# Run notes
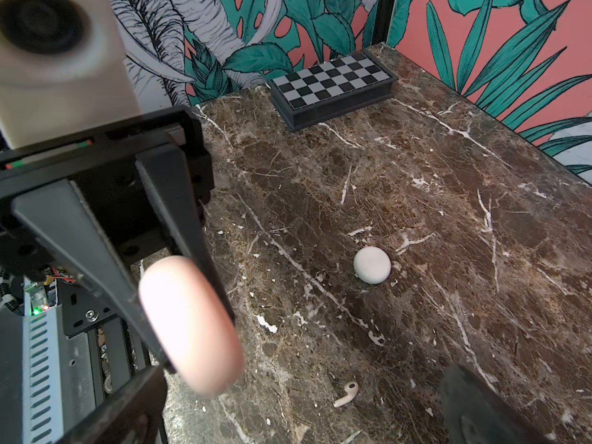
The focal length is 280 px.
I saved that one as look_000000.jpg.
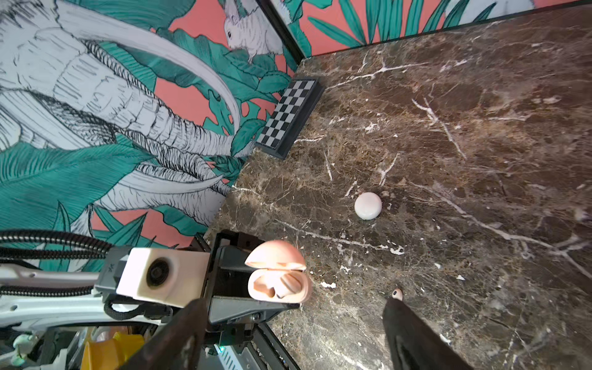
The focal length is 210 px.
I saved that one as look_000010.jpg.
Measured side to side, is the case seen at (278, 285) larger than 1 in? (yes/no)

yes

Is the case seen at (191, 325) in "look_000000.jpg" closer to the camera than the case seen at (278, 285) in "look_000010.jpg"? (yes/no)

yes

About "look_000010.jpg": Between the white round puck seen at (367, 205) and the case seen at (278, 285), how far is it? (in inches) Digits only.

11.0

